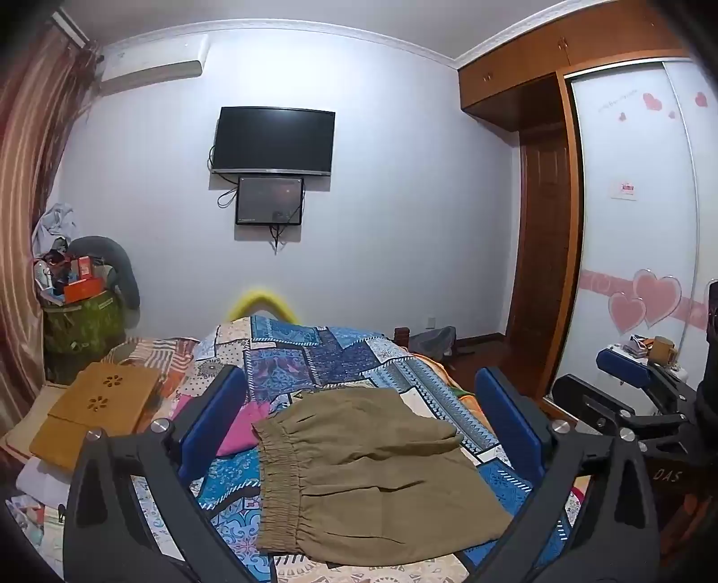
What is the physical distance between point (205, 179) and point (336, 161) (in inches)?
33.05

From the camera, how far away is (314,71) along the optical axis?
142.1 centimetres

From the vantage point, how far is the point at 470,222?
2.078 metres

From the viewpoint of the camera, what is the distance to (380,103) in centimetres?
162.4

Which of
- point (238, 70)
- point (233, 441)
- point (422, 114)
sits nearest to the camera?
point (233, 441)

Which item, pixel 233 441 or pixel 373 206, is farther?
pixel 373 206

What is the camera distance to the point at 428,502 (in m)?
0.307

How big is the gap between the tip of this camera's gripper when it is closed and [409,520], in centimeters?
31.3

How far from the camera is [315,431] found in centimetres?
45.7

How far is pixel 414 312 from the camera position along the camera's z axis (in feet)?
6.781

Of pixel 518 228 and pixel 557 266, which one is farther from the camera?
pixel 518 228

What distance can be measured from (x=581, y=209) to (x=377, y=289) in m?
1.411

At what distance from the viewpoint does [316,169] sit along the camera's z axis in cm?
153.6

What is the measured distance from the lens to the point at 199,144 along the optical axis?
1.312m

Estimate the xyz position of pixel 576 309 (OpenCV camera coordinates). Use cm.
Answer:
(114.6, 11.1, 113.4)

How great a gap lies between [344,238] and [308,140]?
676 millimetres

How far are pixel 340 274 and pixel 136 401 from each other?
1423 millimetres

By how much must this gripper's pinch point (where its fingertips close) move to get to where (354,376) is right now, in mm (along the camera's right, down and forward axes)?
(-18, 218, 636)

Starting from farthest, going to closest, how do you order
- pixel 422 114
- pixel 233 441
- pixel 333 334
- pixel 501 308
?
pixel 501 308
pixel 422 114
pixel 333 334
pixel 233 441

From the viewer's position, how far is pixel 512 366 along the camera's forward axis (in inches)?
75.14

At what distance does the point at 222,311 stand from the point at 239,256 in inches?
14.44

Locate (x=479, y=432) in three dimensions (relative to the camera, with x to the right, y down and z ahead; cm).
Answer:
(26.8, 32.6, 52.2)

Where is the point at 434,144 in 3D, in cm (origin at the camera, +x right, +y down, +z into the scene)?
(55.7, -109.1, 182.8)

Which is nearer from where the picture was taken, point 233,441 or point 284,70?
point 233,441

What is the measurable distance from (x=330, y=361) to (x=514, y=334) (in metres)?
2.085

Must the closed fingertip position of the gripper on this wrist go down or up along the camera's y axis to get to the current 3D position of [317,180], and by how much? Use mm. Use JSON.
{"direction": "up", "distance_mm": 710}

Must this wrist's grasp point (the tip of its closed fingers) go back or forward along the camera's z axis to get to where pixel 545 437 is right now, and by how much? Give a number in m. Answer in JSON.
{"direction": "back", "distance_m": 0.067}
